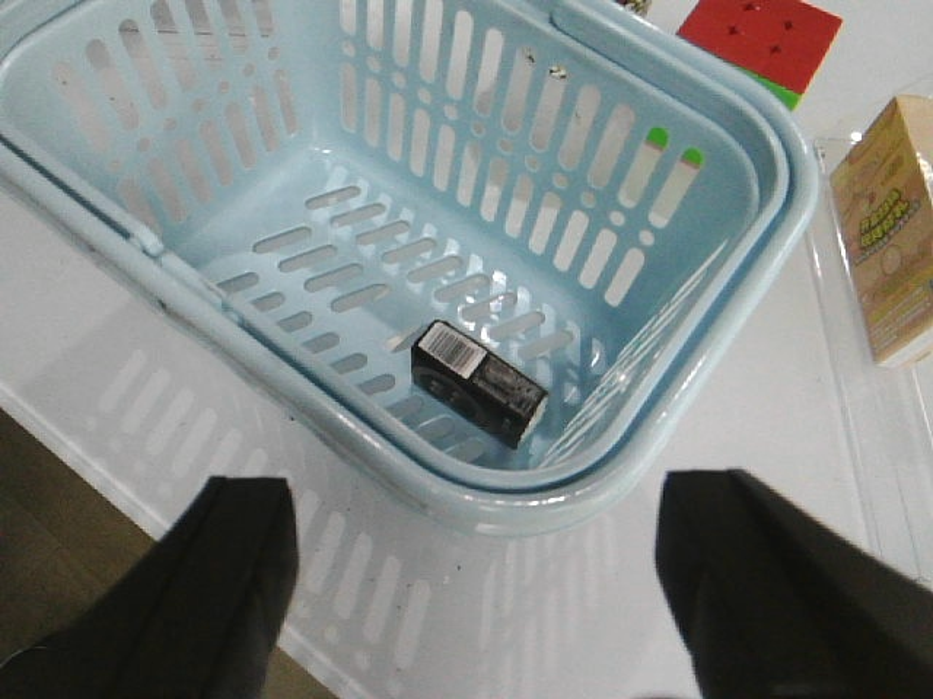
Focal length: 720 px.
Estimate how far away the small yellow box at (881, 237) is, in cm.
47.1
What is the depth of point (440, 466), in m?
0.22
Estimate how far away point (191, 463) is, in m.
0.40
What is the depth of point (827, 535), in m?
0.09
